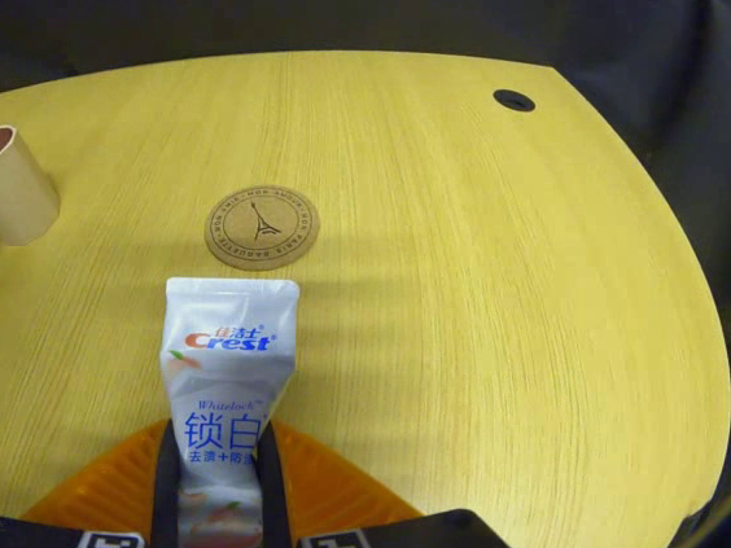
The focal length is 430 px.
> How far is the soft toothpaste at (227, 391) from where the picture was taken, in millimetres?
I'd estimate 127 mm.
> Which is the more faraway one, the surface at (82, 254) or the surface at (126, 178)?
The more distant is the surface at (126, 178).
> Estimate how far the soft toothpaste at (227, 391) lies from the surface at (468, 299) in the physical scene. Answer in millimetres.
That's roughly 217 mm.
